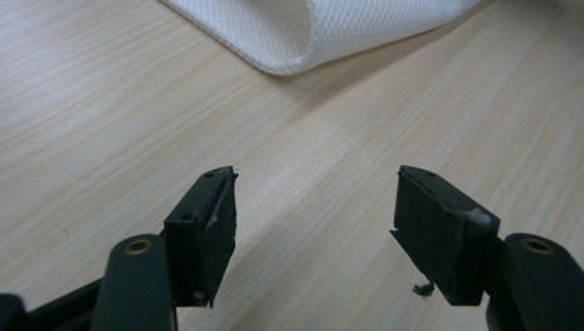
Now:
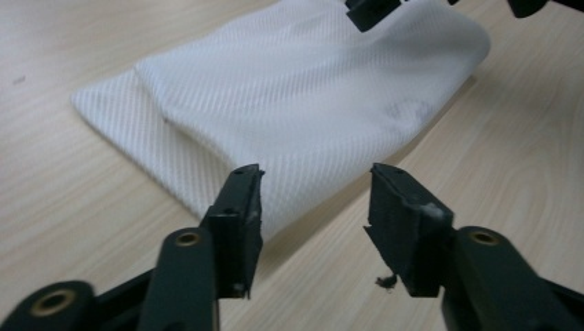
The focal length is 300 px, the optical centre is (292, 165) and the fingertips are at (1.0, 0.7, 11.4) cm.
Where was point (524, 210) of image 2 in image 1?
[566, 148]
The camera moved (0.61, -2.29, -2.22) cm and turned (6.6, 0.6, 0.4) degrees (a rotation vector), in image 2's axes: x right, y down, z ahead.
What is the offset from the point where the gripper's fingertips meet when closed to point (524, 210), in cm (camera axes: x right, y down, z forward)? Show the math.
In image 1: (566, 148)
Lens distortion: small
With the camera's turn undone = (566, 148) rotated by (-6.6, -0.6, -0.4) degrees = (560, 181)
Disparity in x = 560 - 524 = 36 px
Pixels from centre = 560 - 292 = 268 px
Depth = (focal length · move right - pixels from centre · move ahead) / disparity = (300 · 0.61 - 268 · (-2.22)) / 36 = (183 - (-594.96)) / 36 = 777.96 / 36 = 21.6 cm
Right of the camera ≈ 16.9 cm
Down from the camera ≈ 3.2 cm
From the fingertips = (right, down, depth) - fingertips = (16.9, 3.2, 21.6) - (1.0, 0.7, 11.4) = (15.9, 2.5, 10.2) cm
Between the fingers? no
